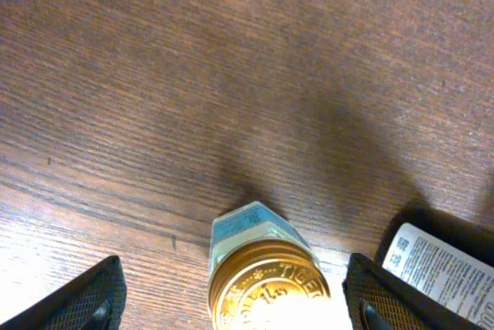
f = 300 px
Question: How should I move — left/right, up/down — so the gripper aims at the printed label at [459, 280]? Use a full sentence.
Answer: Along its own axes, the gripper should go toward the printed label at [459, 280] by 0.078 m to the right and 0.009 m down.

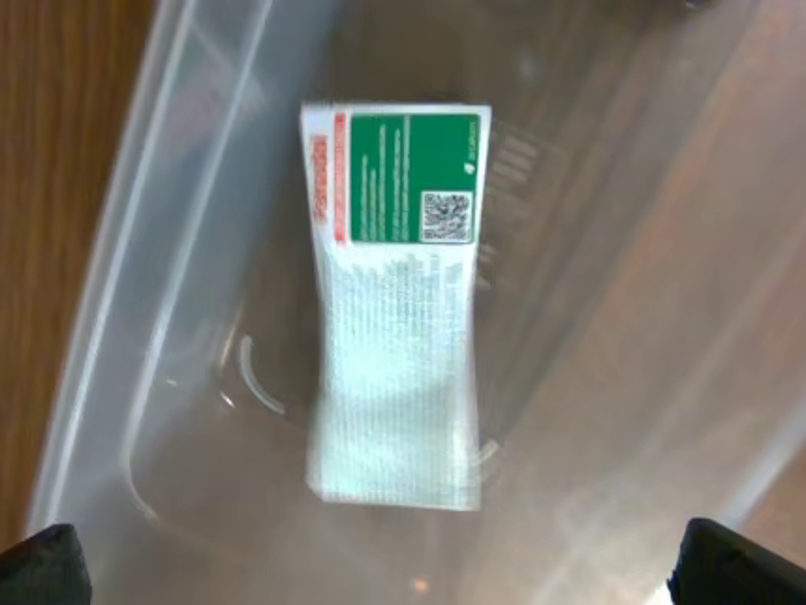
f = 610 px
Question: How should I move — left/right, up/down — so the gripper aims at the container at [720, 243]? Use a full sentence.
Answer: Along its own axes, the gripper should go toward the container by 0.109 m to the right and 0.014 m up.

